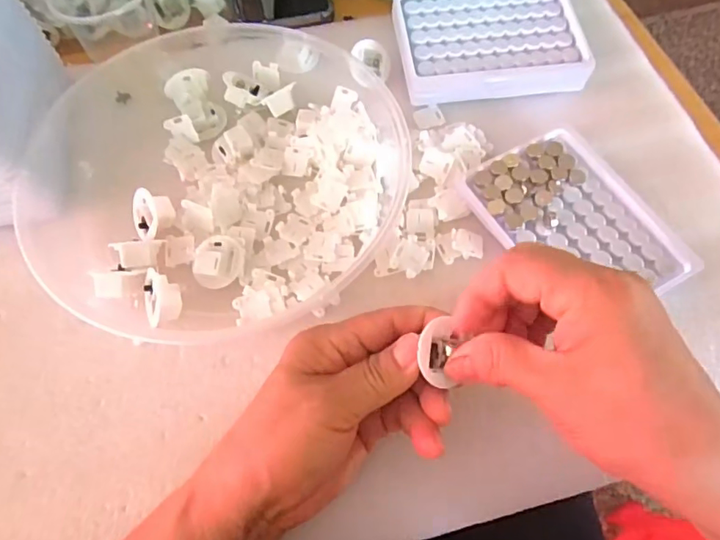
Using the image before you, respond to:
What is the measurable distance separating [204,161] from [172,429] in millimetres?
177

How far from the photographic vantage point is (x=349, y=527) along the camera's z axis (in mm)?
260

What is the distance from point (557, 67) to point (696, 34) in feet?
4.77

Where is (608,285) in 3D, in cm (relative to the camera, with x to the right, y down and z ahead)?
(9.4, 0.6, 19.1)

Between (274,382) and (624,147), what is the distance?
299 mm

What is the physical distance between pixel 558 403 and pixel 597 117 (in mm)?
265

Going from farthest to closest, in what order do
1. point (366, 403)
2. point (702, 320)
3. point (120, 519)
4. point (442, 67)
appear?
point (442, 67)
point (702, 320)
point (120, 519)
point (366, 403)

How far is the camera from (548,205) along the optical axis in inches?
12.83

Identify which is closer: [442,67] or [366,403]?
[366,403]

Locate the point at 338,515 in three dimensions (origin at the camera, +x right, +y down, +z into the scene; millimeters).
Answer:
(-11, 124, 259)

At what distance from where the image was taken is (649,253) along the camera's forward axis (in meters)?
0.31

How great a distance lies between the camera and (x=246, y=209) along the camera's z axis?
33.3 centimetres

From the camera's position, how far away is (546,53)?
36.6 cm

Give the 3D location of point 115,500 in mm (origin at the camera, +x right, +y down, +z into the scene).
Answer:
(-125, 118, 266)

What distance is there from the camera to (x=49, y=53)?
363mm

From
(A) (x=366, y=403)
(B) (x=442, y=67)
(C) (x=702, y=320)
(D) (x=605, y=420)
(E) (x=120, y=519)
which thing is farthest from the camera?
(B) (x=442, y=67)

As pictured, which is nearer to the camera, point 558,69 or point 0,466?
point 0,466

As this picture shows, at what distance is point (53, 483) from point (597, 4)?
1.661 ft

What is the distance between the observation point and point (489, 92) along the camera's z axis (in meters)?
0.36

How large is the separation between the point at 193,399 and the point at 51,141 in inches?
7.75

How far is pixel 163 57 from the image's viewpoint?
1.298ft

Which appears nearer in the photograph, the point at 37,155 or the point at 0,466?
the point at 0,466

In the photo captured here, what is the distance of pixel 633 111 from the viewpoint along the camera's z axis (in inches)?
14.84
